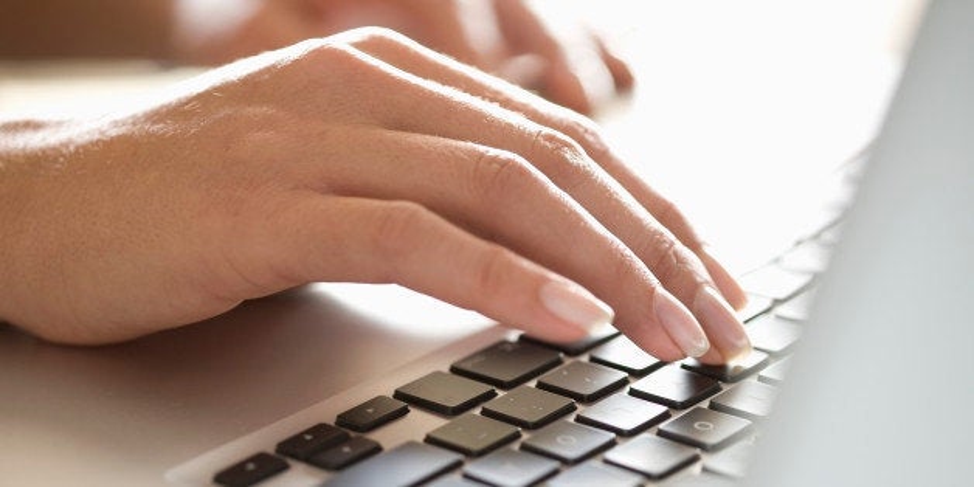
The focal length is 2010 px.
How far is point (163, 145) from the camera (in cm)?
40.6
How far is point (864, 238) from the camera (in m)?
0.26
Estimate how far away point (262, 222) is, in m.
0.39
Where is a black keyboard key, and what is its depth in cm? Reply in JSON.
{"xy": [507, 363], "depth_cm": 38.1}
